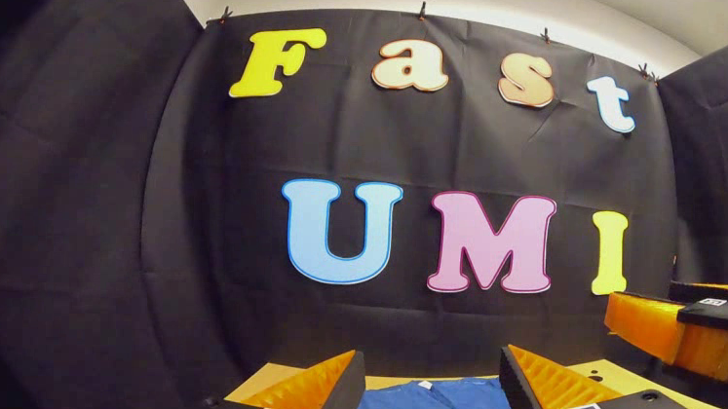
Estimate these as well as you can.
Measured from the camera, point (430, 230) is 81.2 cm away.
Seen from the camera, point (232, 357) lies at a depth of 79.5 cm.
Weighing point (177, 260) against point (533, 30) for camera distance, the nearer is point (177, 260).
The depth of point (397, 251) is 80.7 cm.
